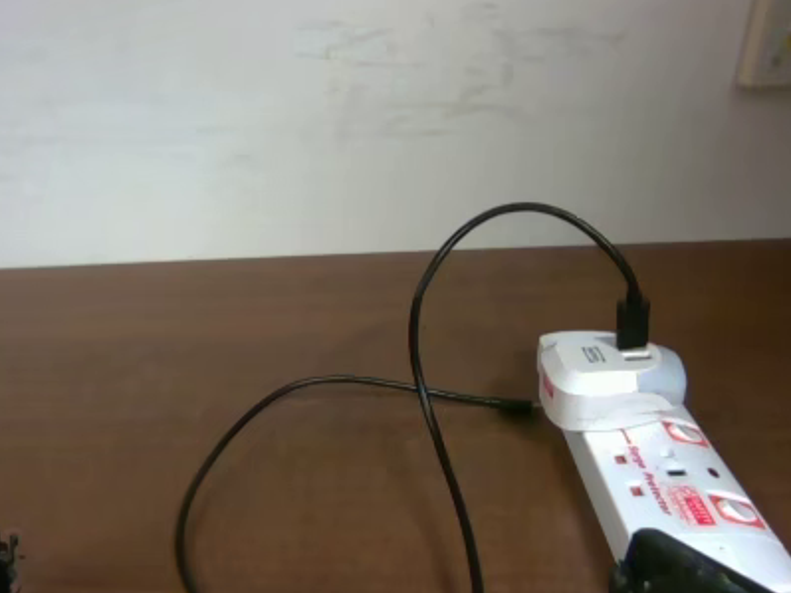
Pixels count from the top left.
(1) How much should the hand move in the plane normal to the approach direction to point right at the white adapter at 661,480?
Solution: right 16.1 centimeters, down 12.4 centimeters
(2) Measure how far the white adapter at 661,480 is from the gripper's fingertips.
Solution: 26.7 centimeters
